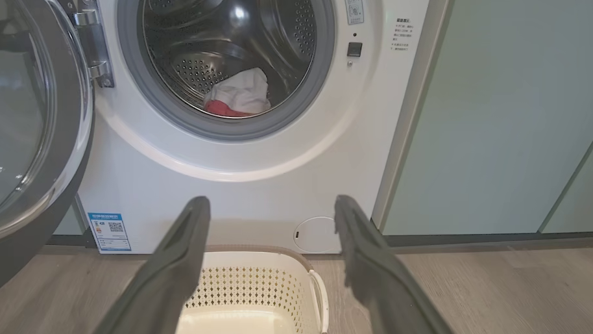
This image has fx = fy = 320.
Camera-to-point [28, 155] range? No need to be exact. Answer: About 15 inches
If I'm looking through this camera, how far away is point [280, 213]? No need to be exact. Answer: About 26 inches
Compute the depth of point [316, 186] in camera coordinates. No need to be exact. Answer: About 25 inches
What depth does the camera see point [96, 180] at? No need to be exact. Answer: About 23 inches
